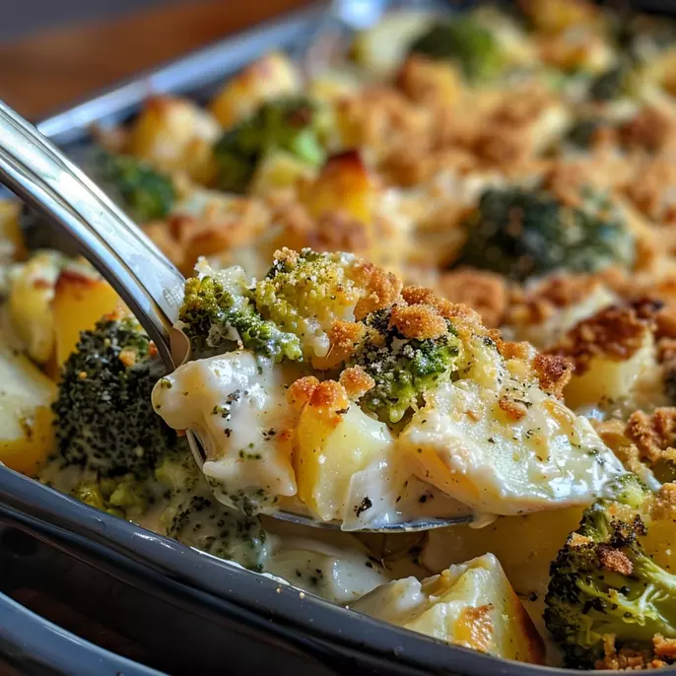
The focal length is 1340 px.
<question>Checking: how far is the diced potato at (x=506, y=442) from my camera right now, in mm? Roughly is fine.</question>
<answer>About 219 mm.</answer>
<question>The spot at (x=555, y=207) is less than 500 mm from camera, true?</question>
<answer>Yes.</answer>
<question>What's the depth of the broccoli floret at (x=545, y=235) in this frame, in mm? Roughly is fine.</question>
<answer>About 331 mm.</answer>
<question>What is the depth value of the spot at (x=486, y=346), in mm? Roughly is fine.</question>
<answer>About 230 mm.</answer>
